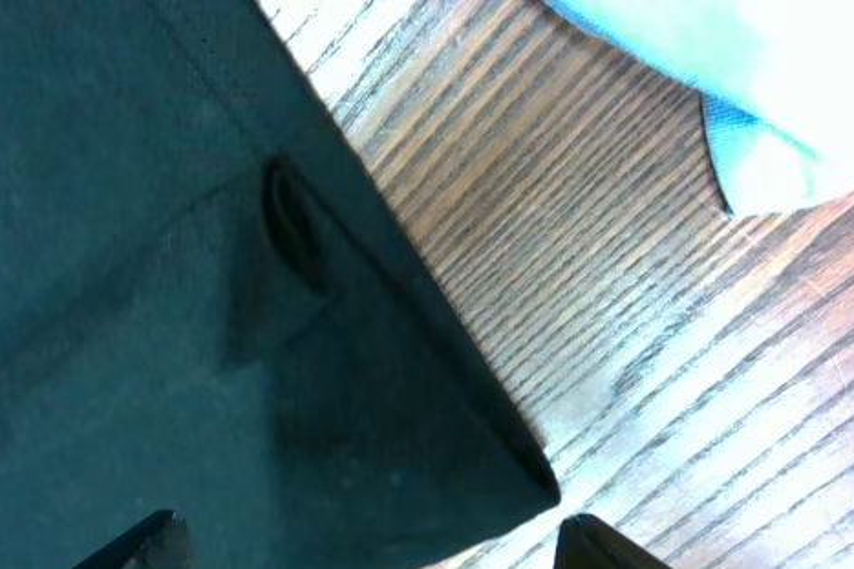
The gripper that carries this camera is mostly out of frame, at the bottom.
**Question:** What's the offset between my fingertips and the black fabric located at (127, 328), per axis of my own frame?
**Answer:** left: 6.3 centimeters, up: 0.8 centimeters, forward: 6.6 centimeters

